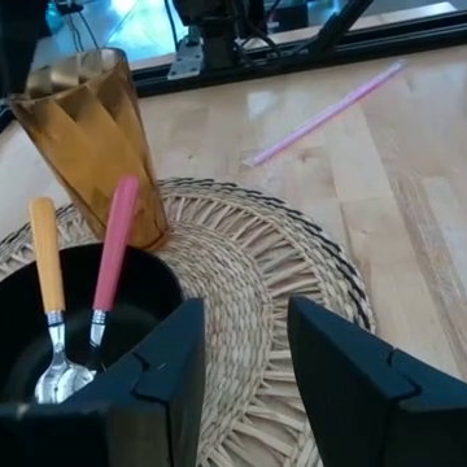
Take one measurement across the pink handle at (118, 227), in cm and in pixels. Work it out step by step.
Real size ≈ 9.4 cm
Edges: (103, 310), (128, 177)
Size in pixels = √((128 - 103)² + (310 - 177)²) = 135 px
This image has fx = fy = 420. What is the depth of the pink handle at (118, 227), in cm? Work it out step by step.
Distance from the camera = focal length × real size / size in pixels = 420 × 9.4 / 135 = 29.2 cm
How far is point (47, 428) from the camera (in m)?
0.04
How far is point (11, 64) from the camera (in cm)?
29.1
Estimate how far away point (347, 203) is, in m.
0.38
